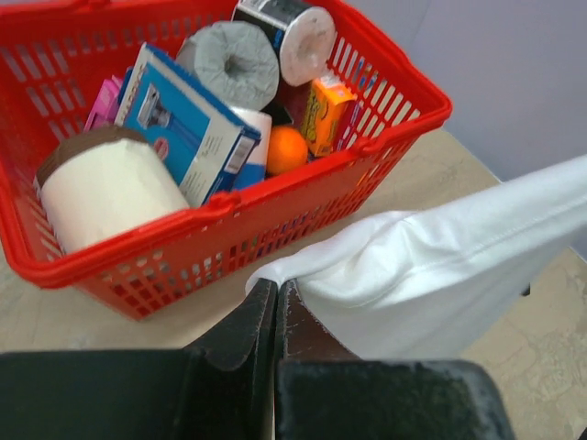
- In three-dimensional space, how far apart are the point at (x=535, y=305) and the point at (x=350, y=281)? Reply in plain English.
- Roughly 21.6 in.
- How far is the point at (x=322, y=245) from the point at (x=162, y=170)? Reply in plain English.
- Roughly 8.8 in.
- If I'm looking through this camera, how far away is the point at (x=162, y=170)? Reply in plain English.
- That's 12.9 in.
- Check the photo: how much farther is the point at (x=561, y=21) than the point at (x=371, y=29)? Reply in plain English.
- Roughly 4.2 in farther from the camera.
